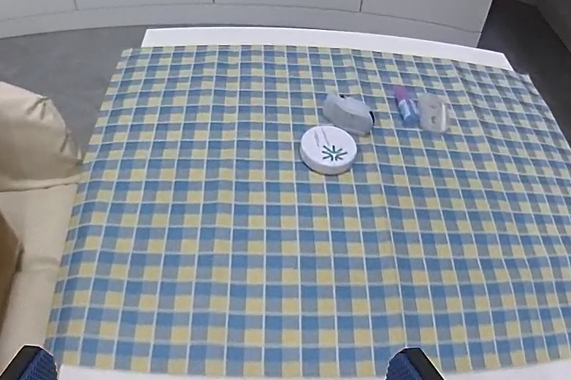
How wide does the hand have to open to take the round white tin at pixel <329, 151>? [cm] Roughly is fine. 6 centimetres
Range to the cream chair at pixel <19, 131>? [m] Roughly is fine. 0.45 metres
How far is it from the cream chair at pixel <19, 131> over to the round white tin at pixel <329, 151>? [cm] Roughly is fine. 33 centimetres
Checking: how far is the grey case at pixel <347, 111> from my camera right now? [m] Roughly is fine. 0.44 metres
